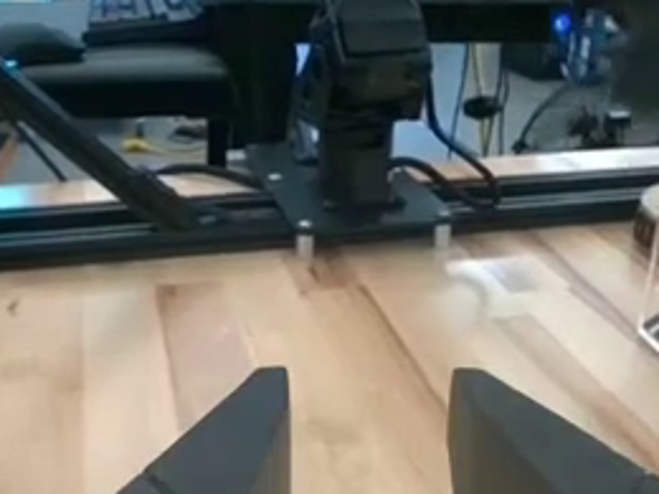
How do pixel x=356, y=57 and pixel x=100, y=3 compare, which is closer to the camera? Use a full sentence. Out of pixel x=356, y=57 and pixel x=100, y=3, closest to the camera is pixel x=356, y=57.
In this picture, how far from the camera is pixel x=181, y=244? Use a full sentence. Measured from the camera, pixel x=181, y=244 is 58.8 cm away.
Tell me the distance from the viewpoint to pixel x=254, y=361. Use a full sentence. Looking through the camera, pixel x=254, y=361 is about 46.3 cm away.
Is it more than 30 cm from the camera to pixel x=335, y=102? Reply YES or NO. YES
Distance of pixel x=181, y=244 relative to pixel x=100, y=3? Use a full sentence. The vector from pixel x=100, y=3 to pixel x=181, y=244 has a length of 60.7 cm.
Say the depth of pixel x=297, y=57. Use a full sentence. The z-distance from the camera to pixel x=297, y=57 is 95.4 cm.
